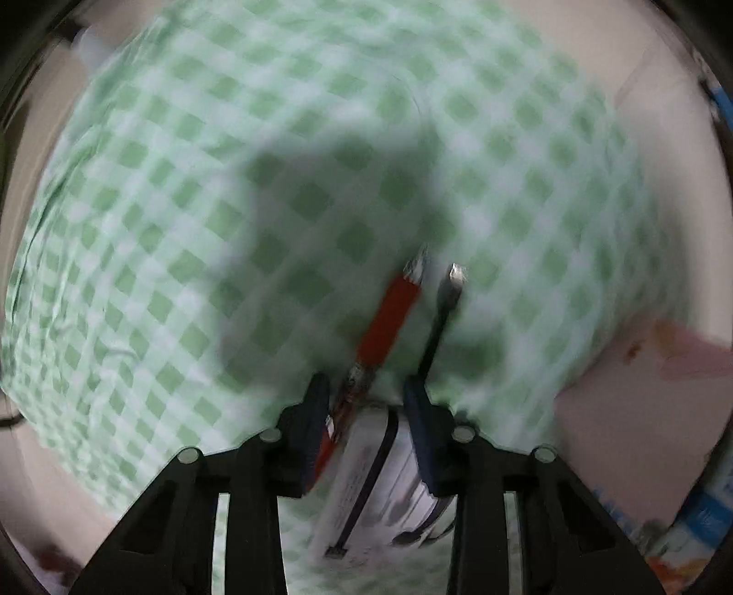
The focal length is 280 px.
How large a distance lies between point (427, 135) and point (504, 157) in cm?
4.4

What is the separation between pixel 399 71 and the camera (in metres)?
0.111

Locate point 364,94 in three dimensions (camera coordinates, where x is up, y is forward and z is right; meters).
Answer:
(0.107, 0.113, -0.001)

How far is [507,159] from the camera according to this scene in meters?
0.122

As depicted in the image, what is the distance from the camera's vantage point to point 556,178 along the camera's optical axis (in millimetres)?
125

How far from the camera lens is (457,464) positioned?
0.212ft

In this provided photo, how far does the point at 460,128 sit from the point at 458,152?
0.015 m

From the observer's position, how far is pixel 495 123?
119 millimetres

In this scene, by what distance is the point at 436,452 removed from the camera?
6.9 cm

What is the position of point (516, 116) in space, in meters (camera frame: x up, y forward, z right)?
(0.112, 0.119, 0.087)

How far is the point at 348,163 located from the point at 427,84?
0.218 ft

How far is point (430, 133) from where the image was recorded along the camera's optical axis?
11.9cm

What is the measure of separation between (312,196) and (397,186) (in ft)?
0.129

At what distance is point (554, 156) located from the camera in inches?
4.85

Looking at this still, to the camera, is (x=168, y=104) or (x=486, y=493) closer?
(x=486, y=493)

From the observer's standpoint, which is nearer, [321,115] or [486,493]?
[486,493]

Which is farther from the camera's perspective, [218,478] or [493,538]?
[218,478]
